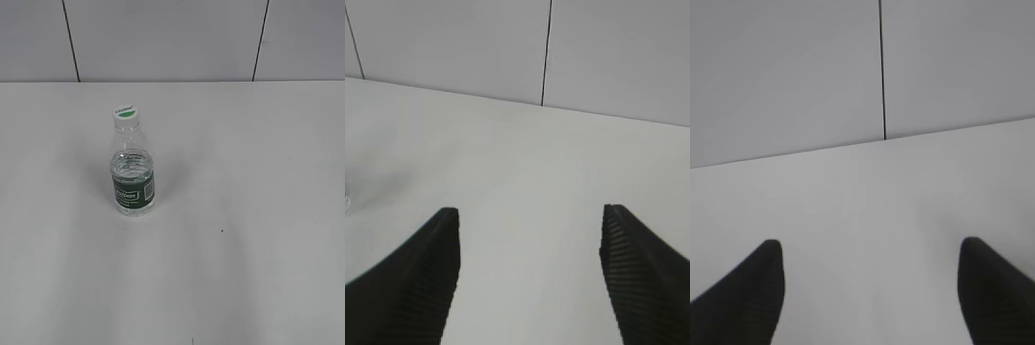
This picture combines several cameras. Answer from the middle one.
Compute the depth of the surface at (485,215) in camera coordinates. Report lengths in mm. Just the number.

509

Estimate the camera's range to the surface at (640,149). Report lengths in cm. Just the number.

64

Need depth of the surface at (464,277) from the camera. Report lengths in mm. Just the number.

437

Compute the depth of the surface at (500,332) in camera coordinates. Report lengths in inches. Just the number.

15

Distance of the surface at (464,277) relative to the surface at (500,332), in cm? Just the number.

8

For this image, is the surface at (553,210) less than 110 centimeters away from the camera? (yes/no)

Yes

